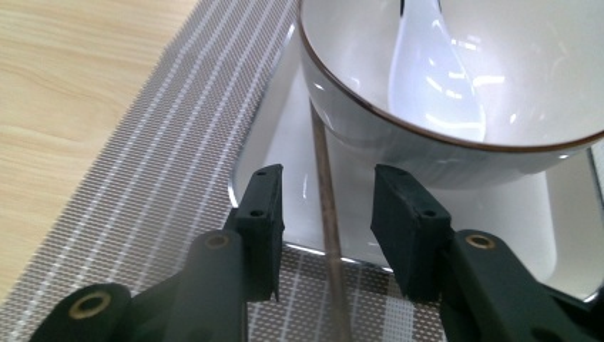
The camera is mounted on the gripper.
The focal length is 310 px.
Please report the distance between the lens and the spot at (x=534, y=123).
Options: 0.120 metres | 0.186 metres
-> 0.120 metres
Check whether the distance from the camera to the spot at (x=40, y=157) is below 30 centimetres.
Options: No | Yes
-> Yes
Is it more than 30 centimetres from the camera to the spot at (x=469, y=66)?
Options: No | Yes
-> No
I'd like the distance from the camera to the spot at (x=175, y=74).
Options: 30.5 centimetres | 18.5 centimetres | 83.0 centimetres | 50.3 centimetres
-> 18.5 centimetres
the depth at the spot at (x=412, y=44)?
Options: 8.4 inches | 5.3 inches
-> 5.3 inches
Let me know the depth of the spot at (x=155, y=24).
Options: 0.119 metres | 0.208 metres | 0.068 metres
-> 0.208 metres
